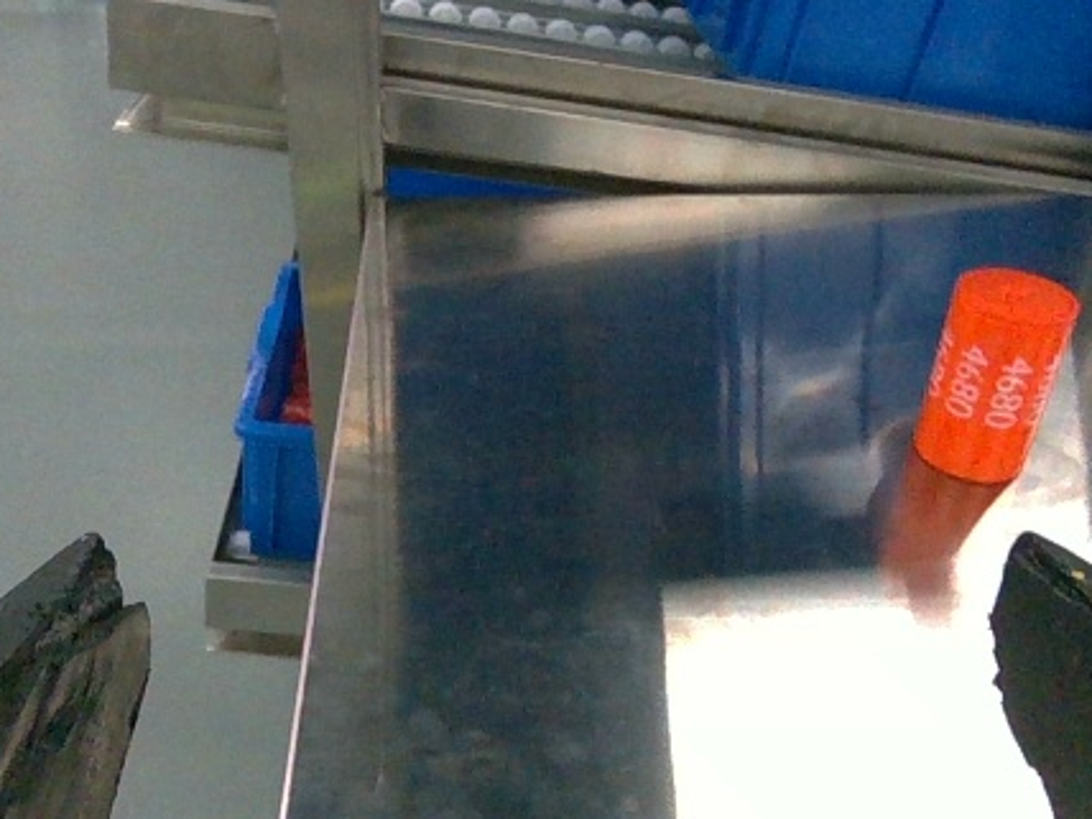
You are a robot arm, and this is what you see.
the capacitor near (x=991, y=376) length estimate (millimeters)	96
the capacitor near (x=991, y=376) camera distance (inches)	16.8
